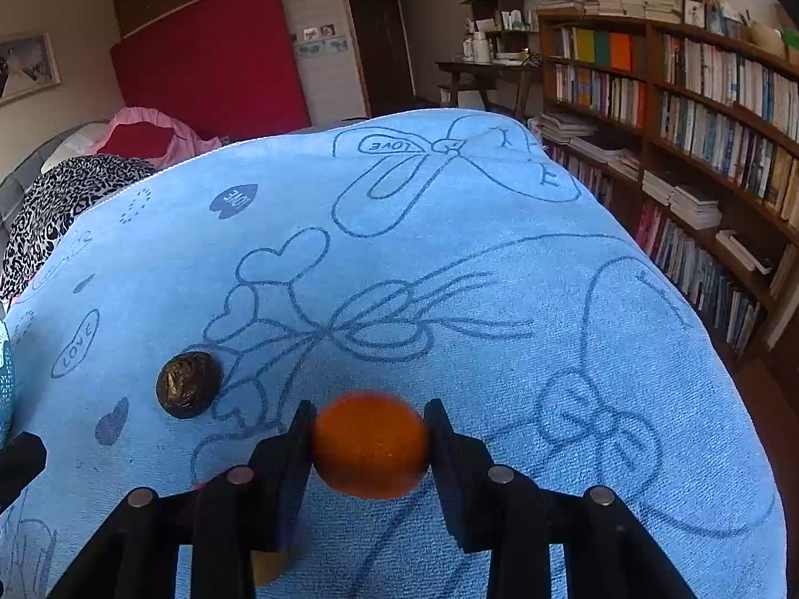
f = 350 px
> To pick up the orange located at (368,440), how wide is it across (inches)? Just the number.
1.4
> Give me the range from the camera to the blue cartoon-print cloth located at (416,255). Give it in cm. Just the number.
23.3
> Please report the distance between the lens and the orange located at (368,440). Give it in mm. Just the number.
94
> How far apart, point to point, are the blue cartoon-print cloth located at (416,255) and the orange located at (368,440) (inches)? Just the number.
6.4
